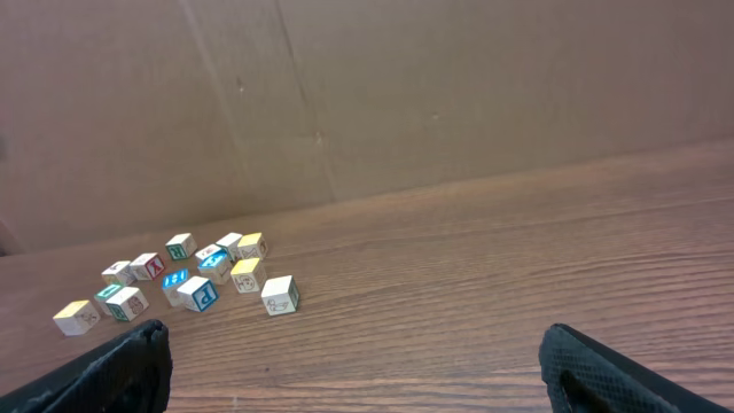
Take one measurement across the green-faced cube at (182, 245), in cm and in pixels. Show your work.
Actual size ≈ 4.2 cm
Edge pixels: (169, 252), (194, 240)
Size in pixels = √((194 − 169)² + (252 − 240)²) = 28 px
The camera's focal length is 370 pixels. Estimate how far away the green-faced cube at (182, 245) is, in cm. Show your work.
Distance = focal length × actual size ÷ size in pixels = 370 × 4.2 ÷ 28 = 55.5 cm
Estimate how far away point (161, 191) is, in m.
0.714
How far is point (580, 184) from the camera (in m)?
0.517
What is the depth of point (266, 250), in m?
0.553
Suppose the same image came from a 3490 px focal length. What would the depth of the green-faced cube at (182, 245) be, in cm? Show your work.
Distance = focal length × actual size ÷ size in pixels = 3490 × 4.2 ÷ 28 = 523.5 cm
